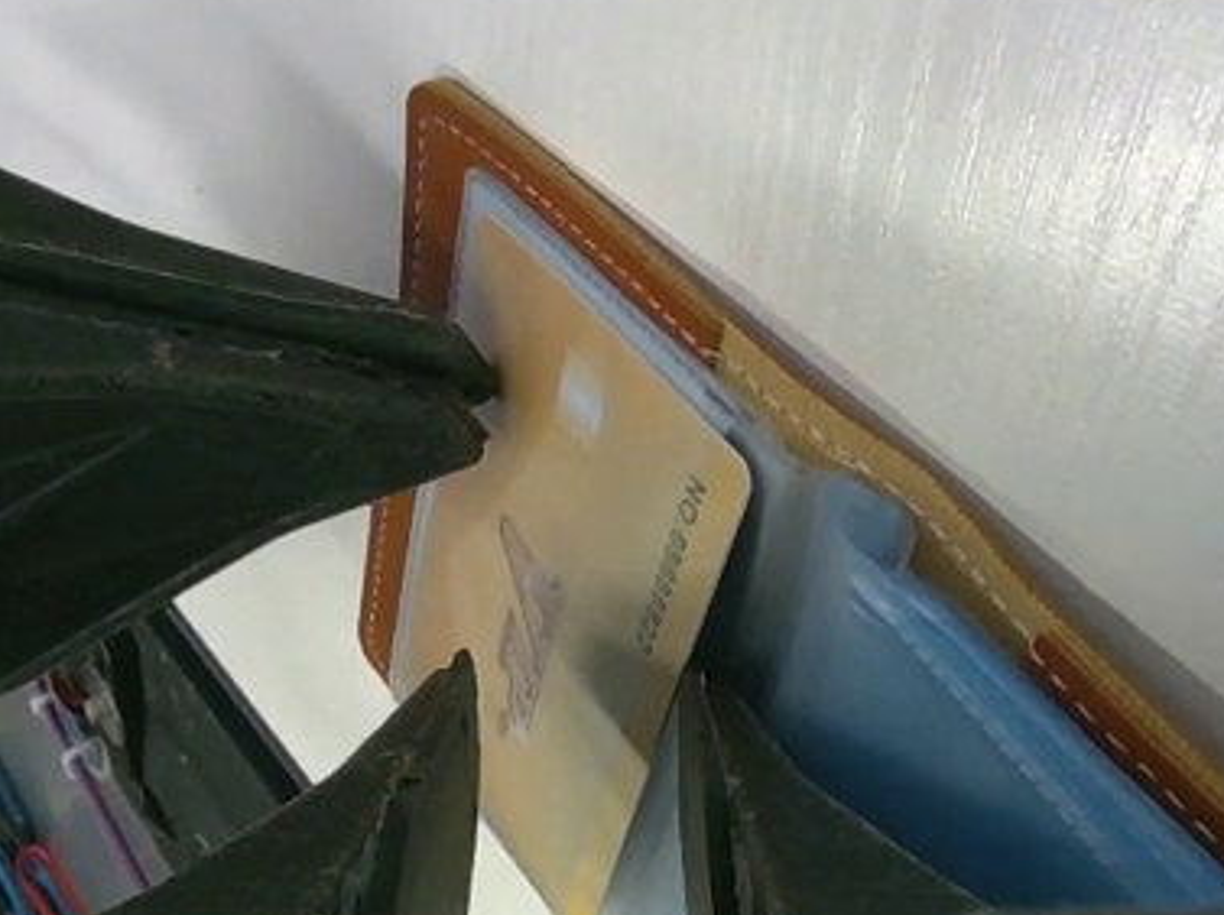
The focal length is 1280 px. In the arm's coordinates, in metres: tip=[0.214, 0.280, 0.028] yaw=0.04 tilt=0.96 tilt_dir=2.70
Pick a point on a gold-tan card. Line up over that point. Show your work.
Gold-tan card: pixel (573, 553)
Spot straight below the gripper: (605, 684)
Gap right in the image ≈ -0.007 m
Gap up in the image ≈ 0.013 m
Image right, in the arm's axes = (cos(yaw), sin(yaw)) = (cos(0.04), sin(0.04)) = (0.999, 0.040)
Image up, in the arm's axes = (-sin(yaw), cos(yaw)) = (-0.040, 0.999)
Move = gap right × image right + gap up × image up = -0.007 × (0.999, 0.040) + 0.013 × (-0.040, 0.999) = (-0.008, 0.013) m
New position = tip + move = (0.214, 0.280) + (-0.008, 0.013) = (0.206, 0.293) m
Length of the move = √((-0.008)² + 0.013²) = 0.015 m
Lined up before the move (within 0.02 m)? 0.015 < 0.02, so yes
